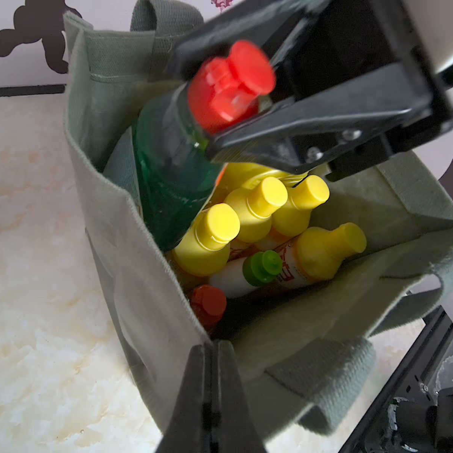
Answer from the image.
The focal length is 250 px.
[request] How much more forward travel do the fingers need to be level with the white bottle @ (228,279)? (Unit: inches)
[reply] about 5.7 inches
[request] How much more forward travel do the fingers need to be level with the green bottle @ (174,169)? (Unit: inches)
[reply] about 2.5 inches
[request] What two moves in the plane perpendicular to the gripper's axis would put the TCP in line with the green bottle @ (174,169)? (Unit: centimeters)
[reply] left by 1.6 centimeters; up by 5.1 centimeters
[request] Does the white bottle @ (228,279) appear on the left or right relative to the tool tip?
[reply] right
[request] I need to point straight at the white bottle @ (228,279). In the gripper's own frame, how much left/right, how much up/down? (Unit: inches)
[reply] right by 0.9 inches; down by 3.3 inches
